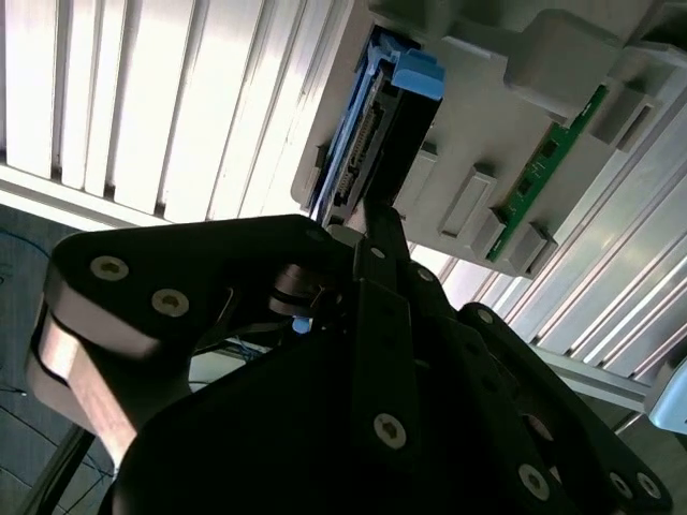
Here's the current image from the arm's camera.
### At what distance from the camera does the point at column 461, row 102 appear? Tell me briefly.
28.2 cm or so.

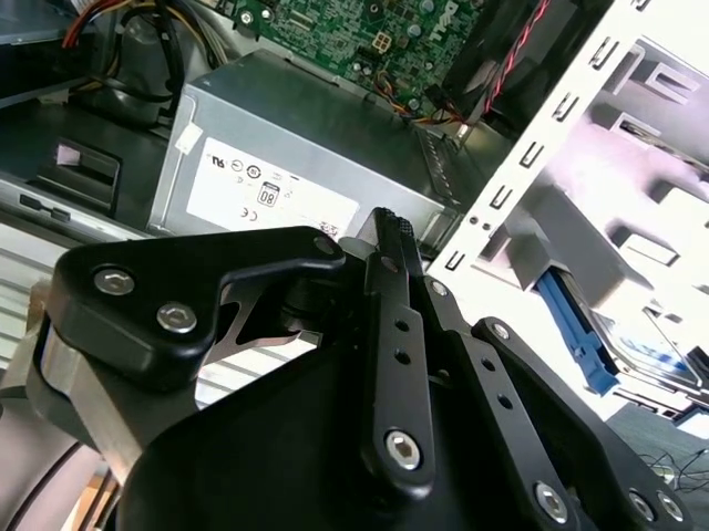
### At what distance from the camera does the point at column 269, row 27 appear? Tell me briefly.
30.1 cm or so.

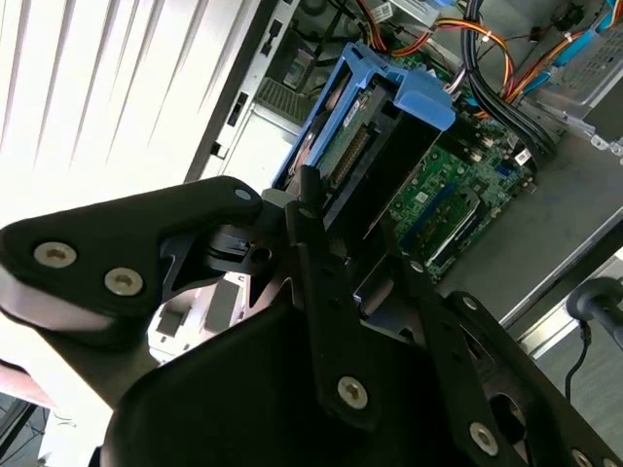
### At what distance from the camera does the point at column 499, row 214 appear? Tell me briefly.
49.1 cm or so.

